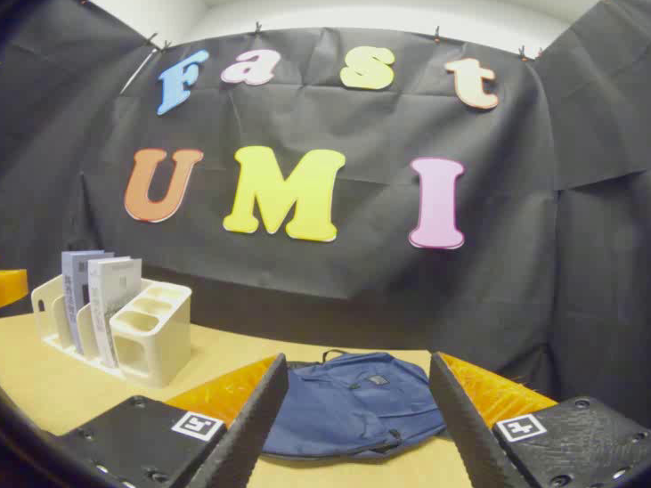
How far back from the surface at x=386, y=426 is the surface at x=274, y=330 along the optical axis, in millimeters? Tell me briefly.
Answer:
Something like 533 mm.
Work out how far the surface at x=187, y=338 is from the camera's viewpoint. [millimeters] Tell me briefly.
Answer:
Roughly 573 mm from the viewpoint.
Distance, the surface at x=187, y=338 to the surface at x=344, y=284, in millimeters? Tell me briefly.
Answer:
About 467 mm.
From the surface at x=168, y=90, how far is the surface at x=274, y=330, in millimeters? Tell me briefly.
Answer:
approx 1160 mm
What's the range from the camera to the surface at x=378, y=331, in millimeters? Tell me briefly.
Answer:
About 840 mm from the camera.
